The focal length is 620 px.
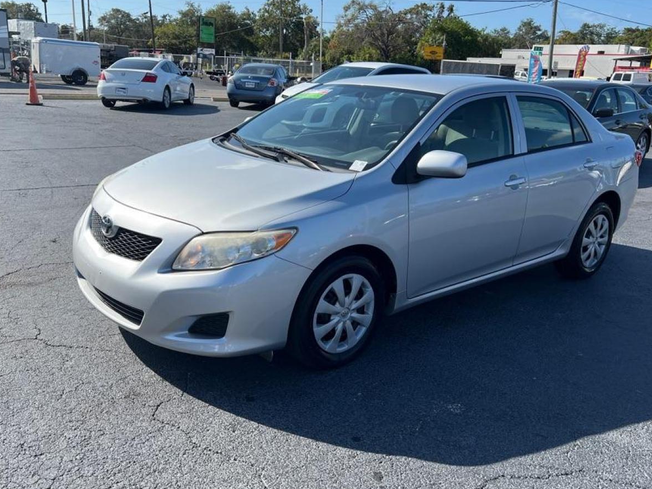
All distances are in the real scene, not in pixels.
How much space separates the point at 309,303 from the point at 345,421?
650 millimetres

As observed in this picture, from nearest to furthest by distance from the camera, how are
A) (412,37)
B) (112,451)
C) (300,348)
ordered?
1. (112,451)
2. (300,348)
3. (412,37)

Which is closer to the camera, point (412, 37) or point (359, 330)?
point (359, 330)

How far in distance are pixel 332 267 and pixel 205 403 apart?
100 cm

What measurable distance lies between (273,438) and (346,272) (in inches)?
40.1

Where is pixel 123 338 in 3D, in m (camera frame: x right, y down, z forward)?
(-1.28, 0.60, 3.94)

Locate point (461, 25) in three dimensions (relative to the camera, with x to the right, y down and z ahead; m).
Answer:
(16.03, -26.02, 73.24)

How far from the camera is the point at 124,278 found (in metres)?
3.34

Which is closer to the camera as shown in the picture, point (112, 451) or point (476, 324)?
point (112, 451)

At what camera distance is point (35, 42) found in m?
34.3

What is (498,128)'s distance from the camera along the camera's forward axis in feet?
15.1

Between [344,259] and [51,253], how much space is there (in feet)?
10.4

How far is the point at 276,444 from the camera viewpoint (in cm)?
303

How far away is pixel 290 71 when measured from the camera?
48272mm

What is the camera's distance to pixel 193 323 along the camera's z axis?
3.25 meters

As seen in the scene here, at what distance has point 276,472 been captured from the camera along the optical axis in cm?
283

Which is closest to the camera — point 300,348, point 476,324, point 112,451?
point 112,451

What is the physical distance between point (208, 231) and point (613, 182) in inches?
155

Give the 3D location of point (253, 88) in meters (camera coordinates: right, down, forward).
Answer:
(-2.39, -5.11, 20.30)

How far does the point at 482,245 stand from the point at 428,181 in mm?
745

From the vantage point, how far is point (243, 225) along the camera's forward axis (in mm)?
3260

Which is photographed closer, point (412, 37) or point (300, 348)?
point (300, 348)

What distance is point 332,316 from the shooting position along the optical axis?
361 centimetres
